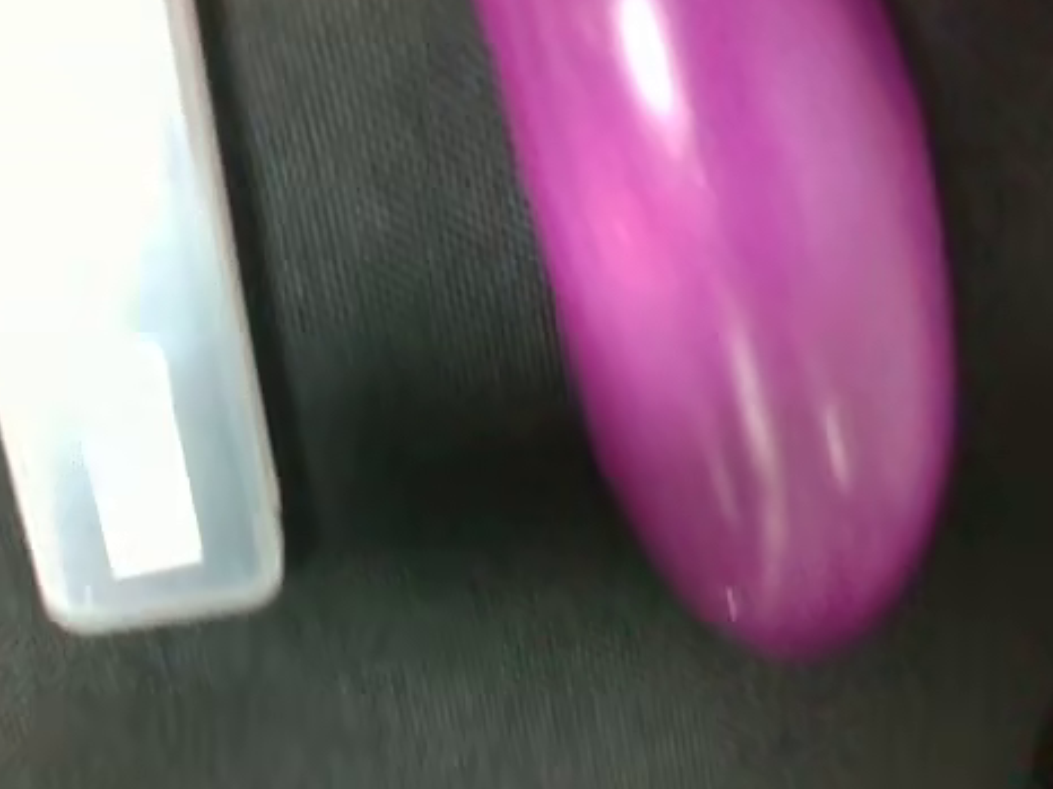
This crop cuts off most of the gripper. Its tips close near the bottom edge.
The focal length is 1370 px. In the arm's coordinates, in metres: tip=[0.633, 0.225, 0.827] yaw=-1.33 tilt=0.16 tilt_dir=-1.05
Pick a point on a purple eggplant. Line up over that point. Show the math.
Purple eggplant: at (712, 111)
Going straight down, the gripper lands at: (375, 447)
Error right in the picture ≈ 0.034 m
Error up in the picture ≈ 0.052 m
Picture right, in the arm's axes = (cos(yaw), sin(yaw)) = (cos(-1.33), sin(-1.33)) = (0.238, -0.971)
Picture up, in the arm's axes = (-sin(yaw), cos(yaw)) = (0.971, 0.238)
Move = error right × picture right + error up × picture up = 0.034 × (0.238, -0.971) + 0.052 × (0.971, 0.238) = (0.059, -0.021) m
Goal = tip + move = (0.633, 0.225) + (0.059, -0.021) = (0.692, 0.204) m
Length of the move = √(0.059² + (-0.021)²) = 0.063 m
Lined up to begin with (within 0.02 m)? 0.063 ≥ 0.02, so no
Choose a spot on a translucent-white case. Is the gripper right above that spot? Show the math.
Translucent-white case: at (46, 10)
Going straight down, the gripper lands at: (375, 447)
Error right in the picture ≈ -0.039 m
Error up in the picture ≈ 0.062 m
Picture right, in the arm's axes = (cos(yaw), sin(yaw)) = (cos(-1.33), sin(-1.33)) = (0.238, -0.971)
Picture up, in the arm's axes = (-sin(yaw), cos(yaw)) = (0.971, 0.238)
Move = error right × picture right + error up × picture up = -0.039 × (0.238, -0.971) + 0.062 × (0.971, 0.238) = (0.051, 0.053) m
Goal = tip + move = (0.633, 0.225) + (0.051, 0.053) = (0.684, 0.278) m
Length of the move = √(0.051² + 0.053²) = 0.074 m
Lined up (within 0.02 m)? 0.074 ≥ 0.02, so no
